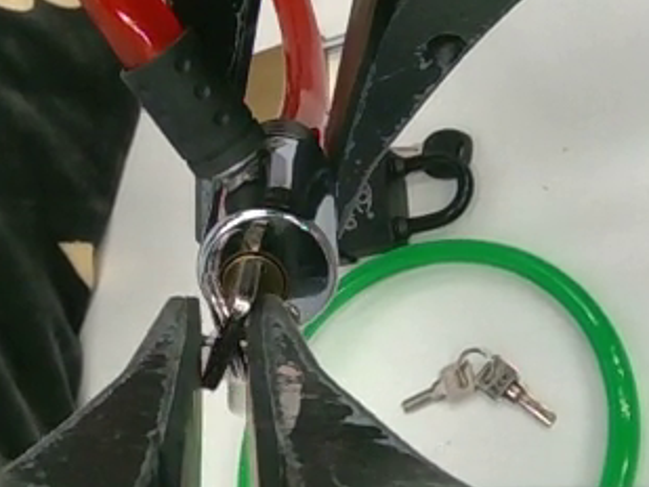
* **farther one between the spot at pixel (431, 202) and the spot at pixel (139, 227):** The spot at pixel (139, 227).
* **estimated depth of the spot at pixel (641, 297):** 41.1 cm.
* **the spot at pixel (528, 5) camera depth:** 47.9 cm.
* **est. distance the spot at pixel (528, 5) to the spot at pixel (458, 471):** 23.9 cm.
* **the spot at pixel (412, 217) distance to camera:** 47.5 cm.
